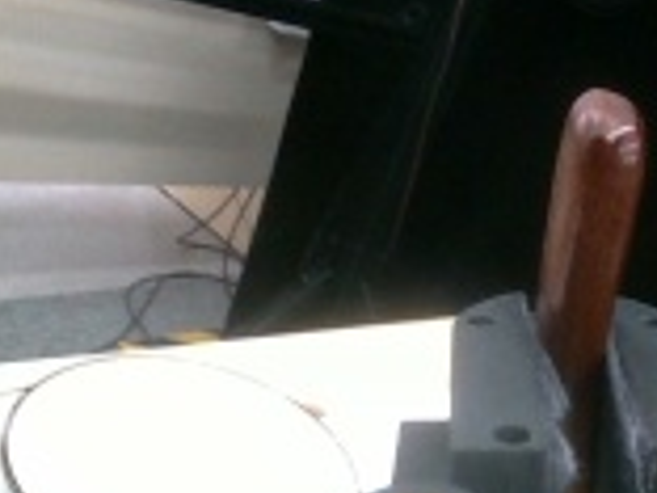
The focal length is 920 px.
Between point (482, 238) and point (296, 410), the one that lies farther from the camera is point (482, 238).
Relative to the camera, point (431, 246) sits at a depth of 166.4 centimetres.
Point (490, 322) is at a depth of 10.1 centimetres.
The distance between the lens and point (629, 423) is 7.9 centimetres.
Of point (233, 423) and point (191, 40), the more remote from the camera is point (191, 40).
